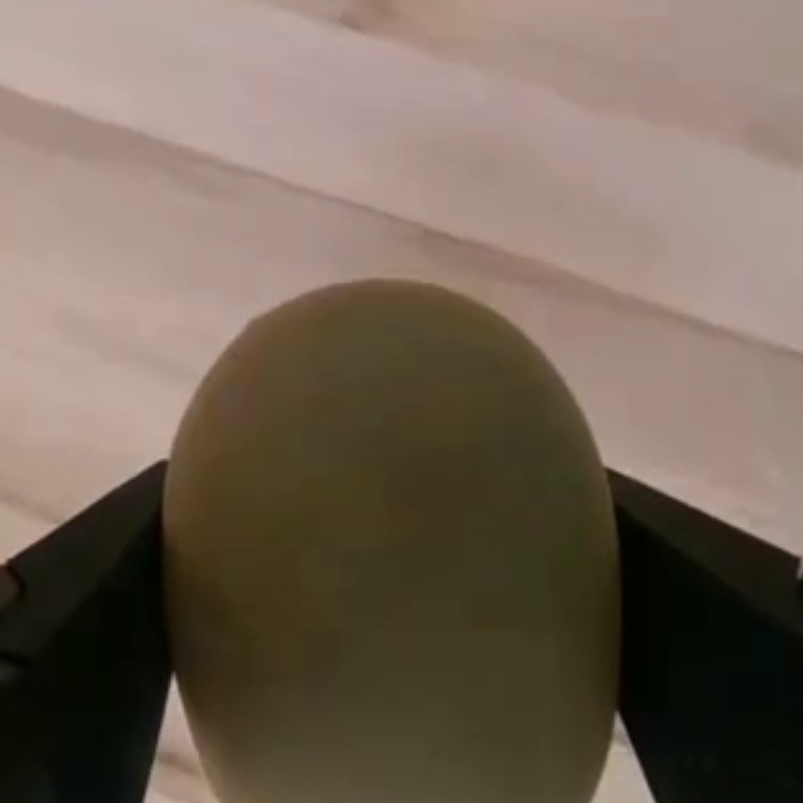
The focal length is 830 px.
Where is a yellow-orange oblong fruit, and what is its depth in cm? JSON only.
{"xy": [393, 536], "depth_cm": 7.5}
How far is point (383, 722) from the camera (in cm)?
7.6
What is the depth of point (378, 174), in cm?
24.1
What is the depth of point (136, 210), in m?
0.258
